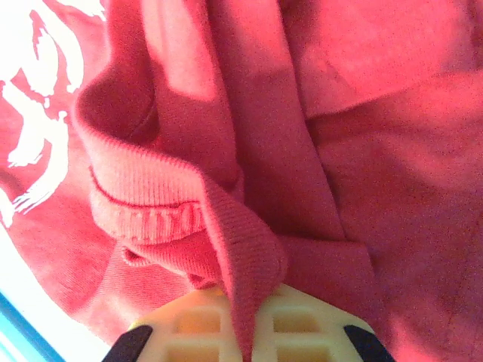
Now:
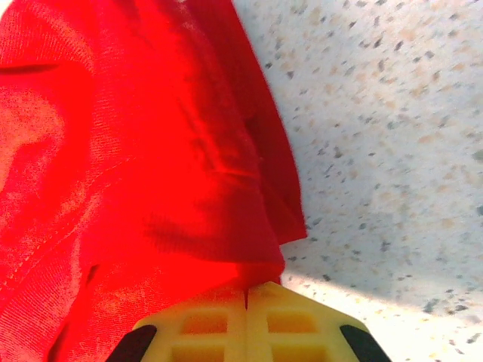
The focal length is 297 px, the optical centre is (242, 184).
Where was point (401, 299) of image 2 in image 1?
out of view
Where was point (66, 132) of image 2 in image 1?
out of view
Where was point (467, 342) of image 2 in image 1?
out of view
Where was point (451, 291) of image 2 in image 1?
out of view
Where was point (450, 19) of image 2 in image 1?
out of view
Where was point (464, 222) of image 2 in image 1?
out of view
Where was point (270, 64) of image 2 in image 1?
out of view
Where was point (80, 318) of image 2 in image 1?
out of view
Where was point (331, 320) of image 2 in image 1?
on the gripper
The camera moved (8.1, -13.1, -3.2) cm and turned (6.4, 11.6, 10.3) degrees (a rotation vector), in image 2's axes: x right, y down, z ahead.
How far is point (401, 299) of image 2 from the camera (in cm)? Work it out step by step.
Match in image 1: out of view, so can't triangulate
Depth by eye ≈ 10.1 cm
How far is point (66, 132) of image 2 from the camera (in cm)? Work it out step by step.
Match in image 1: out of view, so can't triangulate
Depth by eye ≈ 12.6 cm
